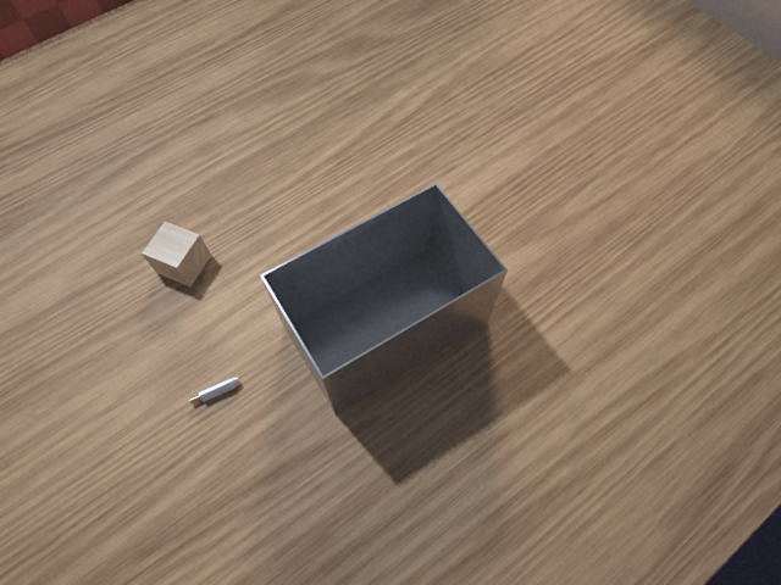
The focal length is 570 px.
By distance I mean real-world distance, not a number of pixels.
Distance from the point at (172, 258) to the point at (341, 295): 17.2 cm
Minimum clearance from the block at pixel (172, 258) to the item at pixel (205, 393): 11.5 cm
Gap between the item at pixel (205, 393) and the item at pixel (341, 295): 6.2 cm
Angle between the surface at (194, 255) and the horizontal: 89 degrees
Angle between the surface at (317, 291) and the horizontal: 90 degrees
